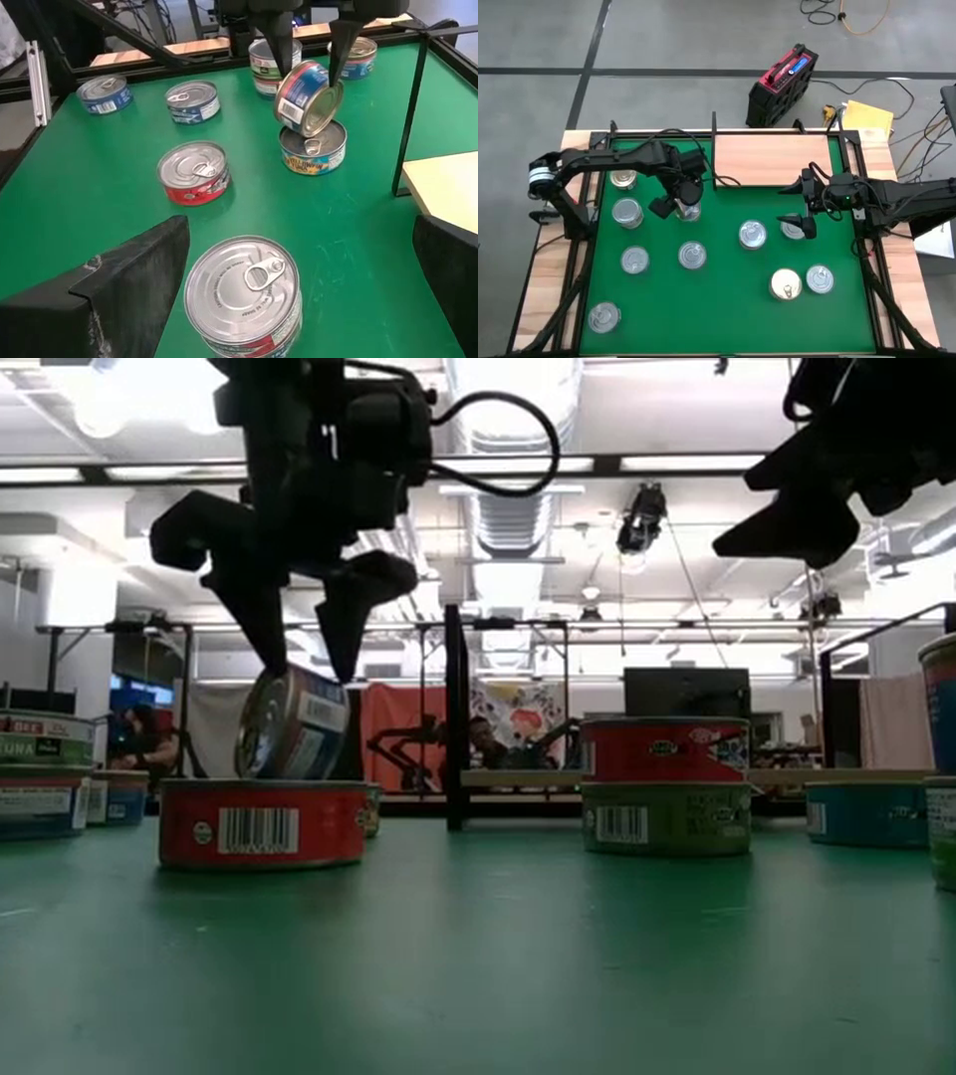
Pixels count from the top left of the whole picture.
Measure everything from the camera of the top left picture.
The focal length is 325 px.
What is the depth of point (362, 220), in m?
0.348
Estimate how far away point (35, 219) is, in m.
0.402
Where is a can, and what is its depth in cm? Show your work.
Pixel: (243, 293)
Edge pixels: (184, 297), (302, 297)
Apparent size = 302 - 184 = 118 px
Physical size ≈ 8.6 cm
Distance = focal length × physical size / apparent size = 325 × 8.6 / 118 = 23.7 cm
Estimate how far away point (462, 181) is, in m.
0.310
